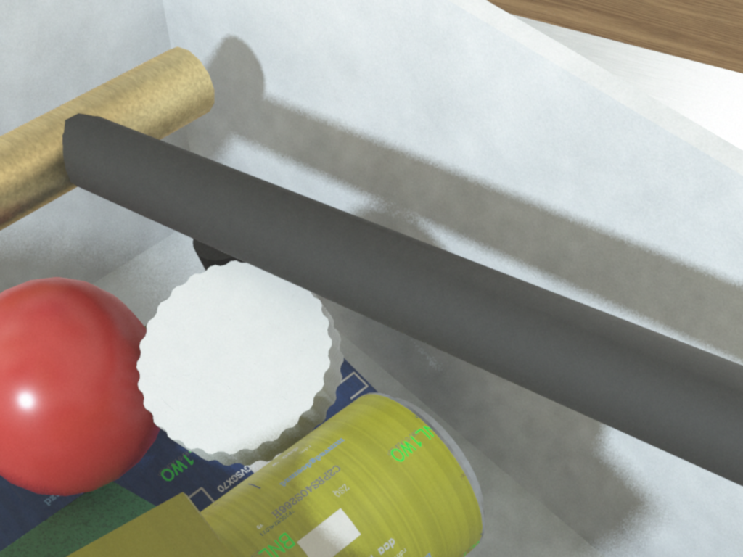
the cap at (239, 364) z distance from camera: 336mm
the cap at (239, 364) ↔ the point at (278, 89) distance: 157mm
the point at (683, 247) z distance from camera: 326mm
